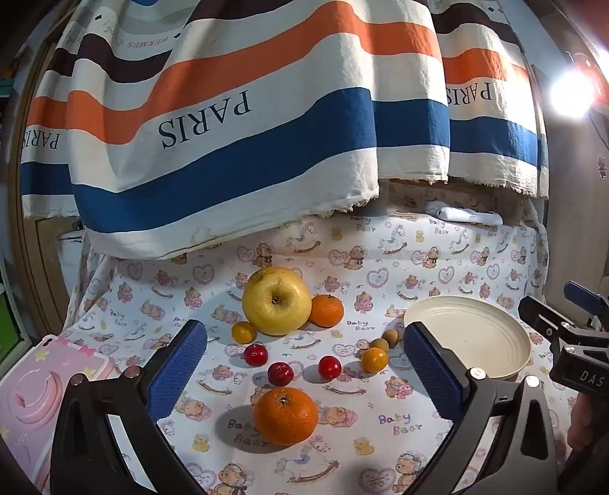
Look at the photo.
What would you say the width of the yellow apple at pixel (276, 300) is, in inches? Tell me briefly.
Around 3.2 in across.
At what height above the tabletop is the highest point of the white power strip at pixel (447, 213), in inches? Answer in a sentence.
It reaches 6.4 in.
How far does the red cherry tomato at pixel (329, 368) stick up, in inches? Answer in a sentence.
Its top is 0.8 in up.
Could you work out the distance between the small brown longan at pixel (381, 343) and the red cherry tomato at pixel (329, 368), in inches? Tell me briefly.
2.8 in
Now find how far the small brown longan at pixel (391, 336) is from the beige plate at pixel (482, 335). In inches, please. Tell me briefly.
5.9 in
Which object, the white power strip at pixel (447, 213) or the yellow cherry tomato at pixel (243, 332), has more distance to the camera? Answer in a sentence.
The white power strip is further away.
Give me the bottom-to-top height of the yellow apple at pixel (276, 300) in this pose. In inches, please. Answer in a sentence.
It's 3.4 in tall.
